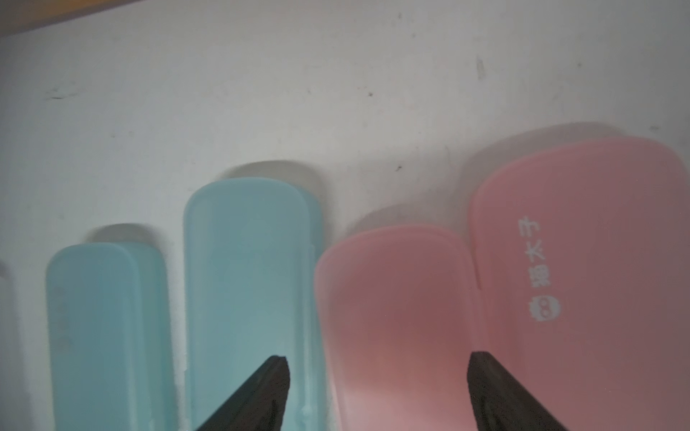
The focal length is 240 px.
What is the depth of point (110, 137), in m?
0.163
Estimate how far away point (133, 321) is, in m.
0.143
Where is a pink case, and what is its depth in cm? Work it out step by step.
Pixel: (395, 295)
Edges: (324, 344), (483, 321)
Apparent size = sqrt((483 - 324)^2 + (344 - 321)^2) = 161 px
True size ≈ 7.7 cm
Distance = focal length * true size / apparent size = 240 * 7.7 / 161 = 11.5 cm
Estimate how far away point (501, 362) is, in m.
0.109
